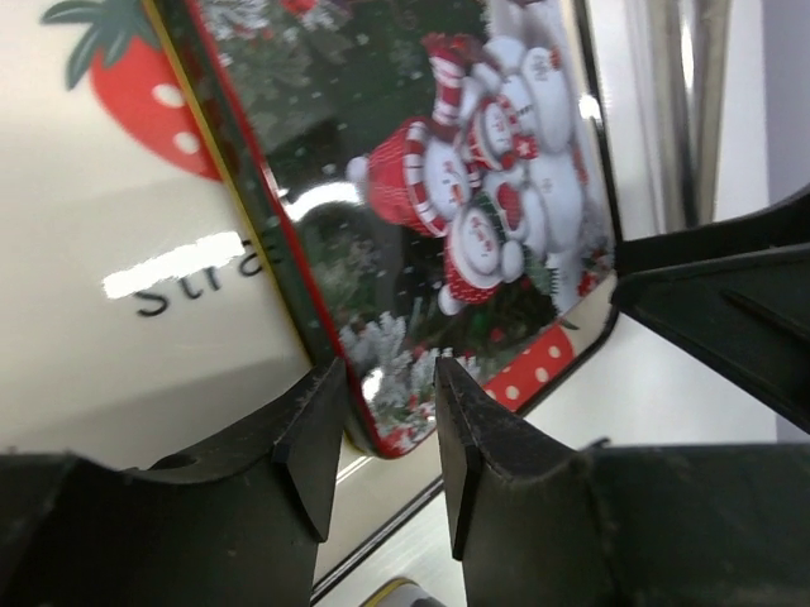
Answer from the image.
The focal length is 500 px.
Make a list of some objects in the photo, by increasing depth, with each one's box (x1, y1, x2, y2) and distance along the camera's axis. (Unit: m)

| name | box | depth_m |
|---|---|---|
| white strawberry tray | [0, 0, 438, 577] | 0.127 |
| silver metal bar | [637, 0, 732, 233] | 0.337 |

